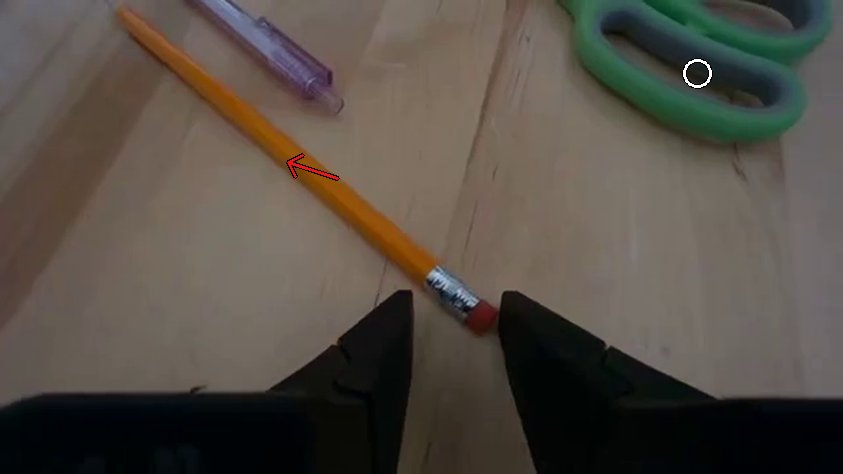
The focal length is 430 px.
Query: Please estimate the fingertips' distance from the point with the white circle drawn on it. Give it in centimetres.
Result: 11.2
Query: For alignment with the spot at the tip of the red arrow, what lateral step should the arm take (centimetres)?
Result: left: 4.9
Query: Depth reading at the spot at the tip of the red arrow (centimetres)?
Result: 12.2
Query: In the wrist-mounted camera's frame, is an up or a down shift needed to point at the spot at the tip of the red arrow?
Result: up
